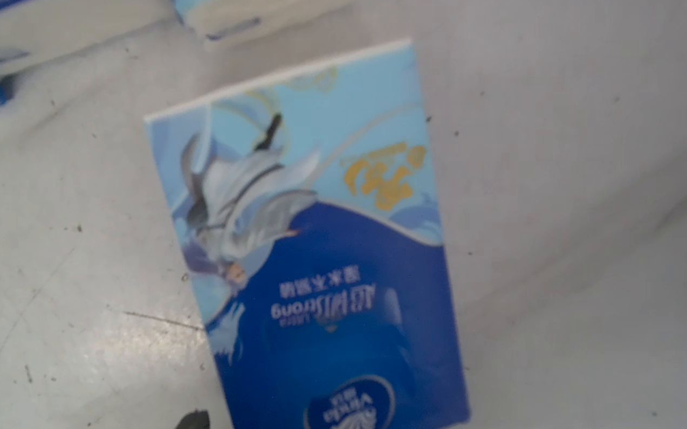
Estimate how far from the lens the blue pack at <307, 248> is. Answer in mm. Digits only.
67
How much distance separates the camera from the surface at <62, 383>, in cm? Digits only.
9.6
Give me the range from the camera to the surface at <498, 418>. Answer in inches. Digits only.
4.5
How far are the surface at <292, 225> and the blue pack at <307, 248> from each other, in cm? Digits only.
0.5
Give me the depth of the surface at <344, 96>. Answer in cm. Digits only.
6.4
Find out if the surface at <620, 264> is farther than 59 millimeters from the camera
Yes.
